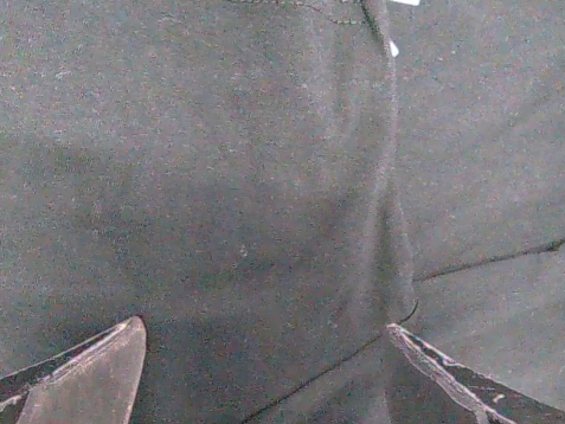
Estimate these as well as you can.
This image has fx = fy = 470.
Work out how far the black cloth @ (223, 168) is from the camera's viewpoint. I need it in mm. 152 millimetres
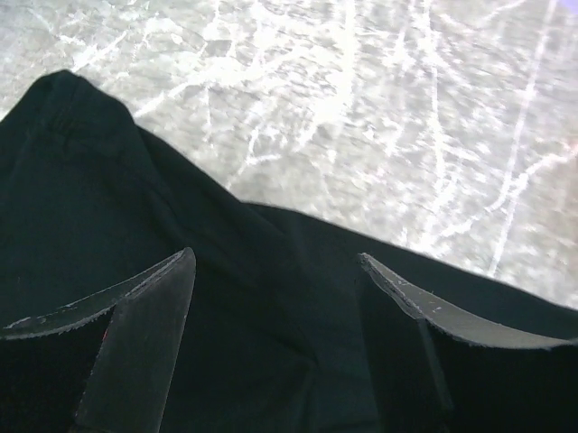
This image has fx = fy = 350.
Work out how far the black cloth @ (101, 200) is from the camera's viewpoint. I need it in mm. 210 millimetres
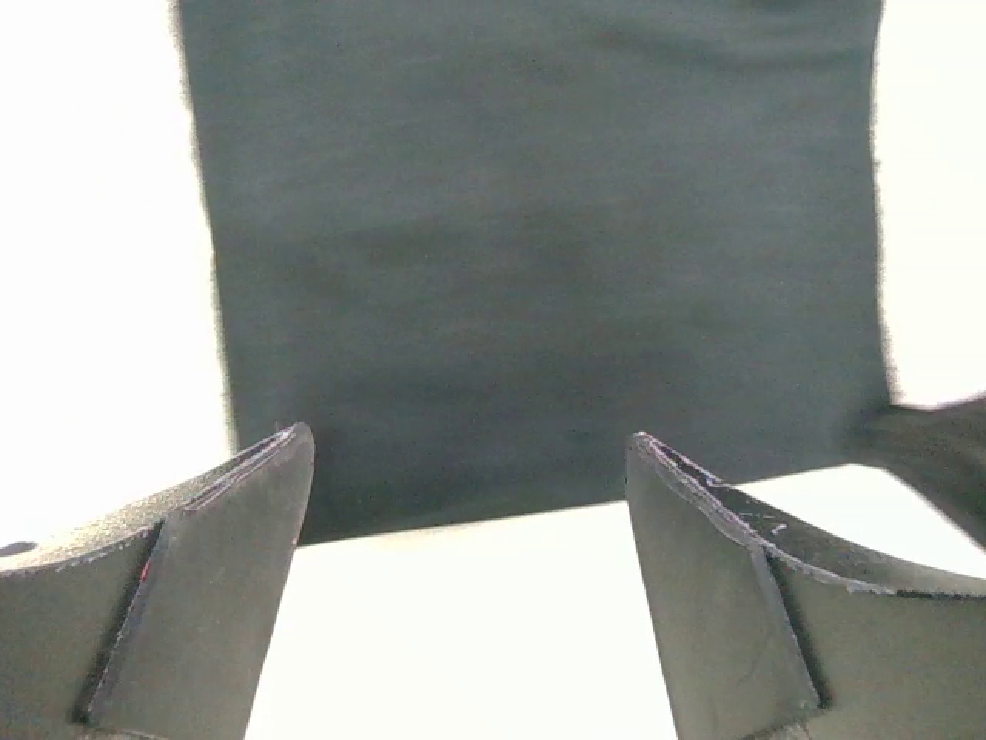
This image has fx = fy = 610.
Work out how far the black cloth @ (526, 232) is from the camera's viewpoint. I need it in mm. 215 millimetres
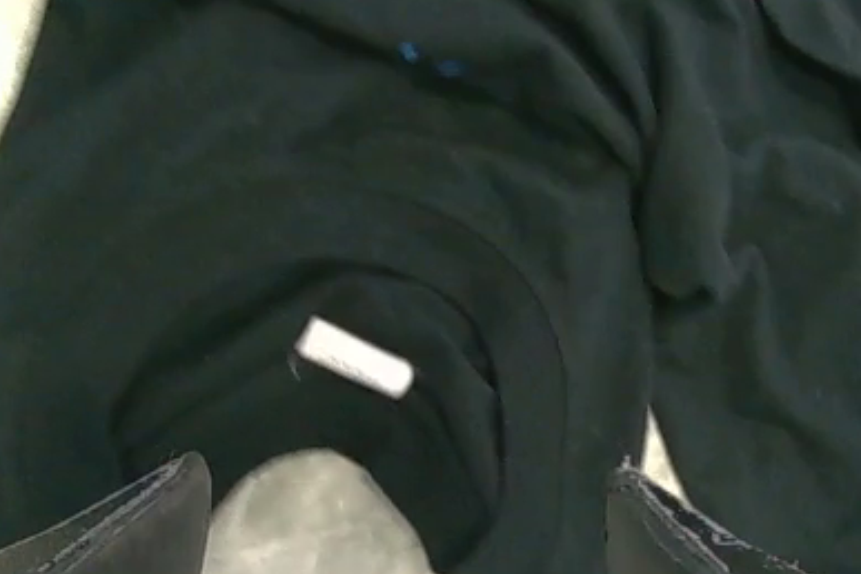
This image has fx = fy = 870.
Work out how far the black cloth @ (548, 114) is from the camera's viewpoint. I need it in mm. 258 millimetres
